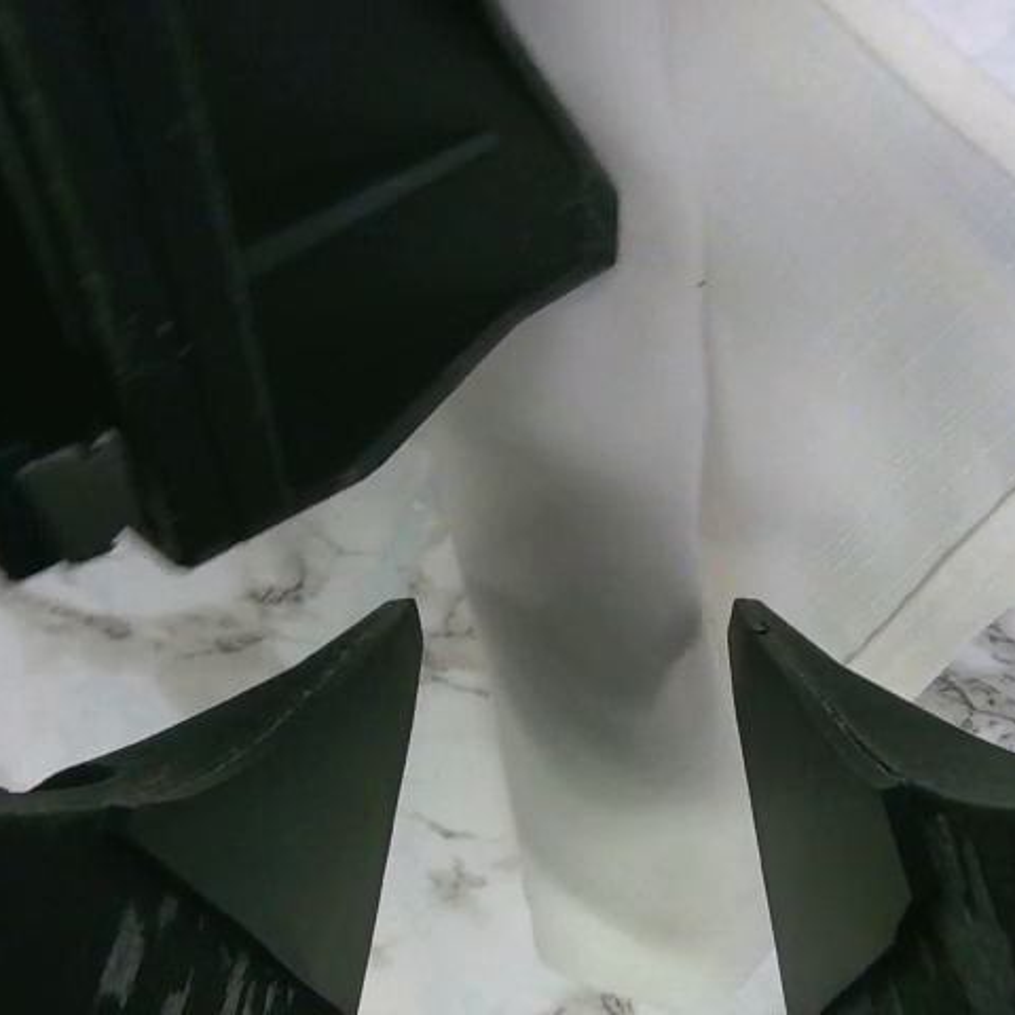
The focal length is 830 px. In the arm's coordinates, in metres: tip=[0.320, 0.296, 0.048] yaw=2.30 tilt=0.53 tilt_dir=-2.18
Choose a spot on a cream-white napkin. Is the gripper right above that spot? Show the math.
Cream-white napkin: pixel (884, 349)
Where the gripper would land: (590, 568)
Error right in the picture ≈ 0.056 m
Error up in the picture ≈ 0.044 m
Picture right, in the arm's axes = (cos(yaw), sin(yaw)) = (cos(2.30), sin(2.30)) = (-0.666, 0.746)
Picture up, in the arm's axes = (-sin(yaw), cos(yaw)) = (-0.746, -0.666)
Move = error right · picture right + error up · picture up = 0.056 · (-0.666, 0.746) + 0.044 · (-0.746, -0.666) = (-0.070, 0.012) m
Goal = tip + move = (0.320, 0.296) + (-0.070, 0.012) = (0.250, 0.308) m
Length of the move = √((-0.070)² + 0.012²) = 0.071 m
Lined up (within 0.02 m)? 0.071 ≥ 0.02, so no
